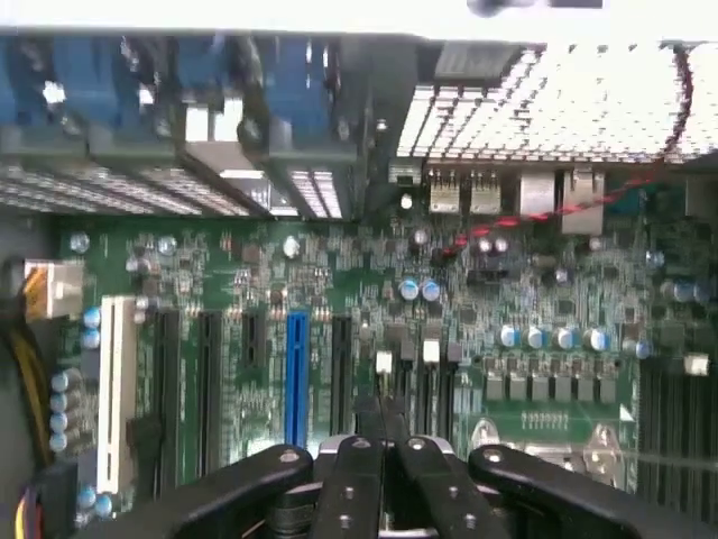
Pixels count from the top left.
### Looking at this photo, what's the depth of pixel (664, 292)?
Estimated at 20.7 cm.

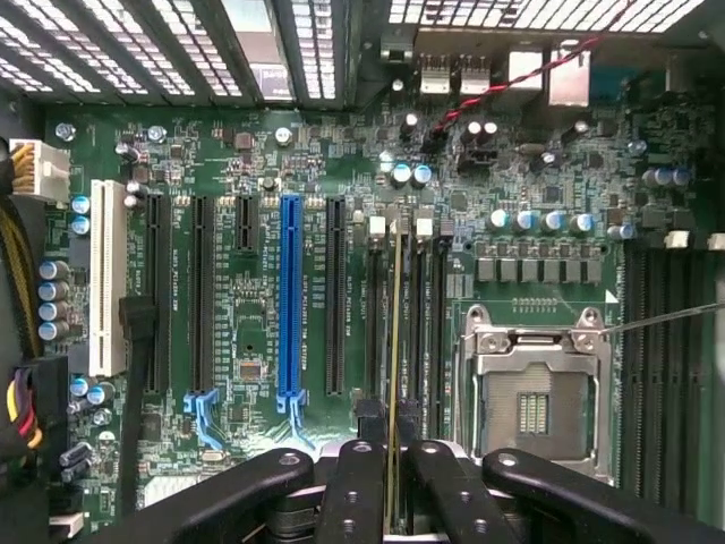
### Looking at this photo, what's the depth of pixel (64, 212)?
Estimated at 20.6 cm.

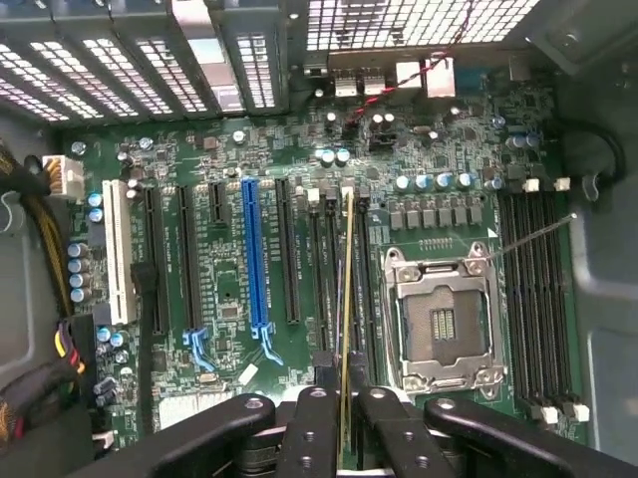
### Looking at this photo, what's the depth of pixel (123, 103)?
Estimated at 21.6 cm.

